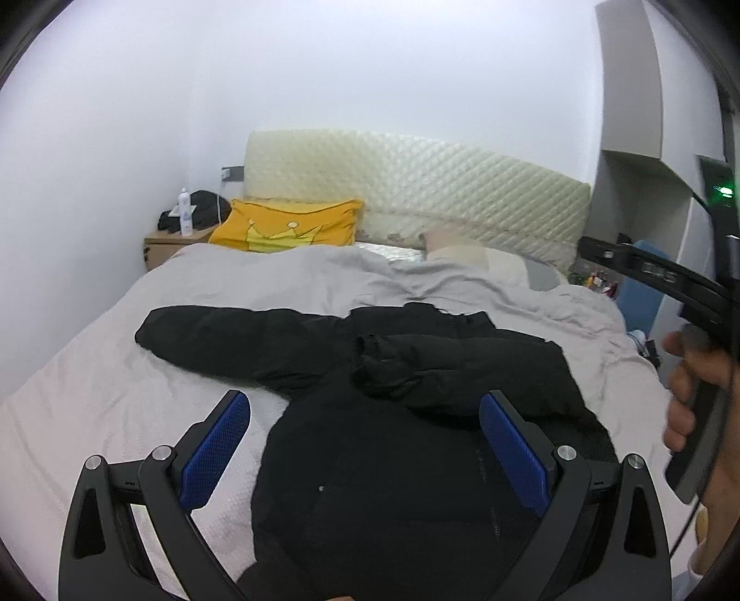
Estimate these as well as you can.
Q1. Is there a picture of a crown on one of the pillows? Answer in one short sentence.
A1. Yes, one of the pillows has a crown on it.

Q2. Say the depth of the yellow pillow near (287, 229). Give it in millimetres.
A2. 1085mm.

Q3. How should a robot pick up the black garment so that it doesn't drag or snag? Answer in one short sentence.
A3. Pinch a thick fold of the fabric firmly and lift it slowly straight up until it all hangs clear.

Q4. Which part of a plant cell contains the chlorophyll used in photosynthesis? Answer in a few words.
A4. The chloroplasts

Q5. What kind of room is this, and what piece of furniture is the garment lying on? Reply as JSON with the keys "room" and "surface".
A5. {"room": "bedroom", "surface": "bed"}

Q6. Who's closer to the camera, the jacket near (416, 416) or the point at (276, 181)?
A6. The jacket near (416, 416).

